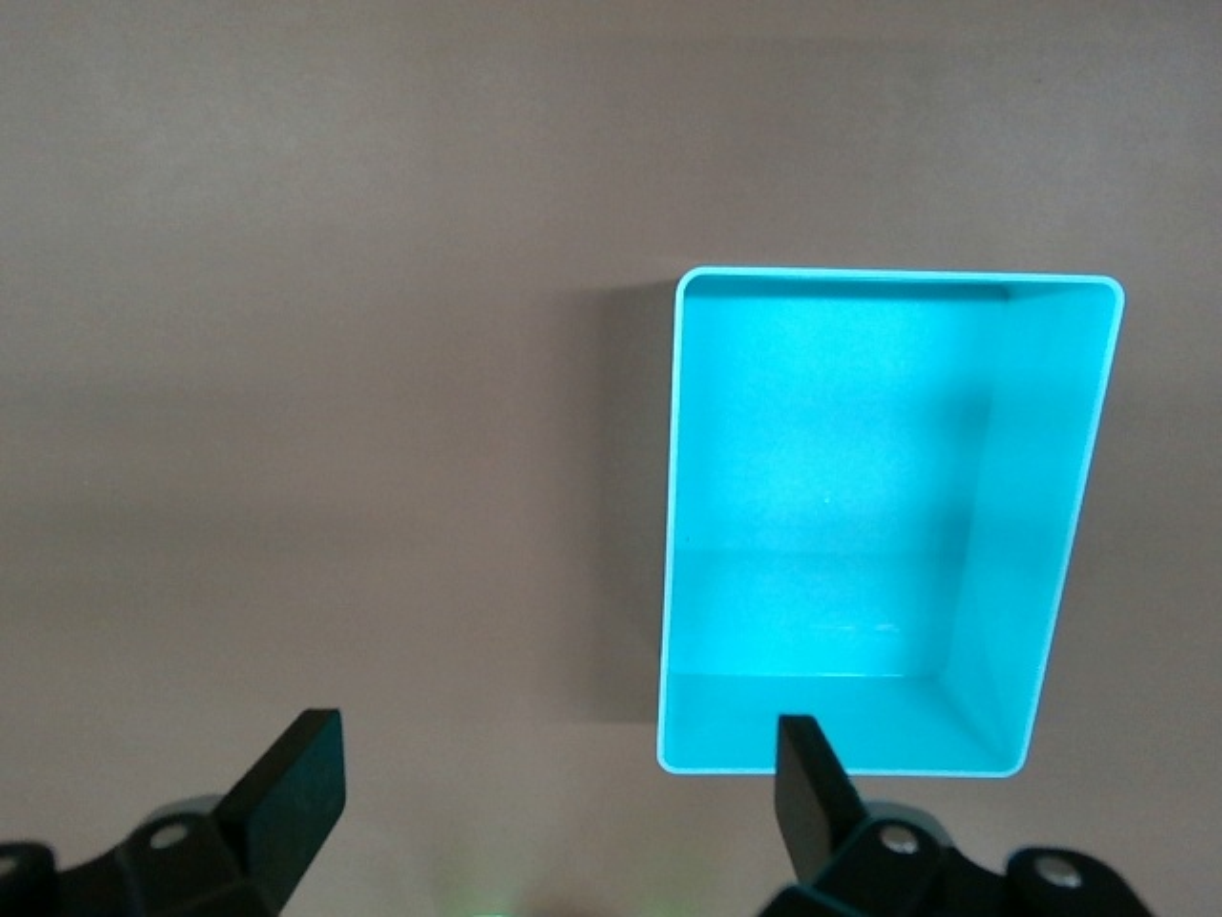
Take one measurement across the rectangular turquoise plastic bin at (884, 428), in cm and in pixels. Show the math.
Real size ≈ 25.1 cm
Opposite edges: (669, 515), (1074, 532)
Apparent size = √((1074 − 669)² + (532 − 515)²) = 405 px
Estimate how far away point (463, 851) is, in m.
0.616
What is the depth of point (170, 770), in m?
0.595
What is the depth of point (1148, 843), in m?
0.608
